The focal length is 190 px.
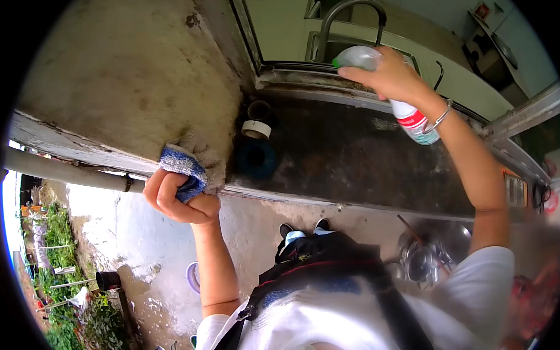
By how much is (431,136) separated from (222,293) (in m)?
0.45

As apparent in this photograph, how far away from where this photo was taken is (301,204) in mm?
1421

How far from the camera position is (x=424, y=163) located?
0.31m

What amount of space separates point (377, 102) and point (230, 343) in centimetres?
46.3

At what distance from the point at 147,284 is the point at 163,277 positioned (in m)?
0.37

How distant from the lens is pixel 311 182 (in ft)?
1.11

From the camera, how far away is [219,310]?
0.896 feet

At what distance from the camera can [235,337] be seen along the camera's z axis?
17.2 centimetres

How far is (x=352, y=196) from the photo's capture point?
0.32 metres

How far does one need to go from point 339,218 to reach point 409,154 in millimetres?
1114

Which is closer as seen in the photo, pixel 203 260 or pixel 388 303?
pixel 388 303

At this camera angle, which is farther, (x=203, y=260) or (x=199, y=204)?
(x=203, y=260)

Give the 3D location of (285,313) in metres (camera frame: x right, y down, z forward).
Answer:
(0.004, 0.162, 0.180)

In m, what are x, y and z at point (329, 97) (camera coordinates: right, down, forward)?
(0.093, -0.150, 0.333)

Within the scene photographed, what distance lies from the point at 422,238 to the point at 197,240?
1392 mm

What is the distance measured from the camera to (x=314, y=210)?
141.6 centimetres

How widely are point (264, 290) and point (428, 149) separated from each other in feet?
1.41

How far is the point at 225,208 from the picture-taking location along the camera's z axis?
64.13 inches

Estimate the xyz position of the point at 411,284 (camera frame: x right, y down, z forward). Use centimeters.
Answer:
(19.2, 16.0, 19.3)

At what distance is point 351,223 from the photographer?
4.471ft
